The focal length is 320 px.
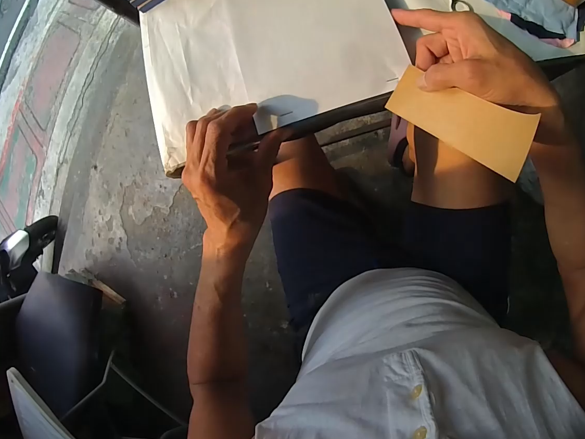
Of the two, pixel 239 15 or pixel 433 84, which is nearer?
pixel 433 84

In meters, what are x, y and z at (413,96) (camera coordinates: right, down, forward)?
(0.106, -0.107, 0.251)

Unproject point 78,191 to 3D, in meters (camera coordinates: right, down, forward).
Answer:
(-1.102, -0.109, 1.358)

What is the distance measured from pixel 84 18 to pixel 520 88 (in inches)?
105.77

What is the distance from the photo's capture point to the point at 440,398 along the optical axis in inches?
7.58

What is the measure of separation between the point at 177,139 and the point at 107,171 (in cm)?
113.4

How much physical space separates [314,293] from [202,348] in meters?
0.22

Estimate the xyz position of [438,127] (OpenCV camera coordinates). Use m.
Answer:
(0.121, -0.076, 0.238)

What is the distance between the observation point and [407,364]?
24.4 centimetres

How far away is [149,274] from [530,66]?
138.1 centimetres

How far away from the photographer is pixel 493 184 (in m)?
0.34

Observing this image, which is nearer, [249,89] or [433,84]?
[433,84]

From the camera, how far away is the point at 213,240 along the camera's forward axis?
318 millimetres

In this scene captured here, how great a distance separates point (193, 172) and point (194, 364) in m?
0.24

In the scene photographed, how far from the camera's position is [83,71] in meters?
1.65

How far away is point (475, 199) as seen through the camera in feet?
1.16

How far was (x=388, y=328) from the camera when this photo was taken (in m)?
0.34

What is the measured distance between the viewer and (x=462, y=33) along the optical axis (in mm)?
196

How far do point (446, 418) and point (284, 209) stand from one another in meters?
0.48

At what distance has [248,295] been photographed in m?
1.18
